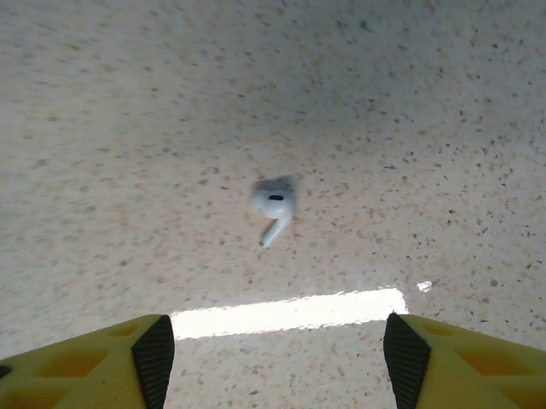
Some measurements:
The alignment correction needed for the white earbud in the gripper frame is 0.2 centimetres left and 0.2 centimetres up.
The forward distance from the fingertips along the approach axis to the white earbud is 7.9 centimetres.
